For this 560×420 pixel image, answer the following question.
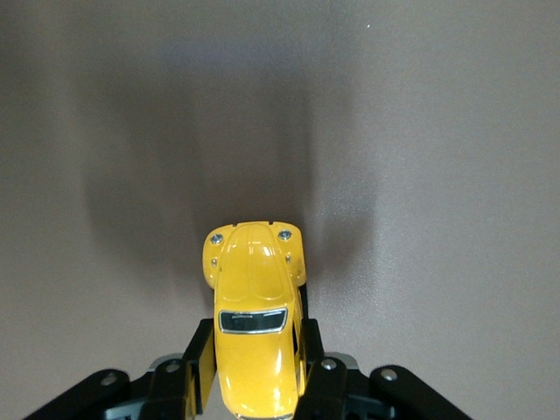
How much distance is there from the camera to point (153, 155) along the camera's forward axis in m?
0.154

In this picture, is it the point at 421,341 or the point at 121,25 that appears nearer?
the point at 121,25

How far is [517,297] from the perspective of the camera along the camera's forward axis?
16.0cm

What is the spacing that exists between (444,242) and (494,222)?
24 mm

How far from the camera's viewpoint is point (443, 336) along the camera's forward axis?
0.542 ft

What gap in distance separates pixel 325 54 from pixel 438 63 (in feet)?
0.156

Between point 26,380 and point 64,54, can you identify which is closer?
point 64,54

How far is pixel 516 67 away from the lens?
140 mm

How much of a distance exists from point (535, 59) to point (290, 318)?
0.147 m

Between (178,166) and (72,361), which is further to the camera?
(72,361)

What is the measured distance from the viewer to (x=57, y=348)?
0.175m

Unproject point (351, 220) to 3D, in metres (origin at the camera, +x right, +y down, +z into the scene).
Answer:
(0.032, 0.004, 0.156)

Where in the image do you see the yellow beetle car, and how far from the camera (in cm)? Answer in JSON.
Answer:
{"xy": [255, 314], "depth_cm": 13.7}

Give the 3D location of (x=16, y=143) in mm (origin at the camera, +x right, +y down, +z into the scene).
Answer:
(-122, -31, 154)

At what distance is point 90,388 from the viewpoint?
102 mm

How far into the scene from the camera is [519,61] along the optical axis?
140 millimetres

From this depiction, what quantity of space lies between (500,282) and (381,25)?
0.420 ft

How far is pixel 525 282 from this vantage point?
0.158 metres
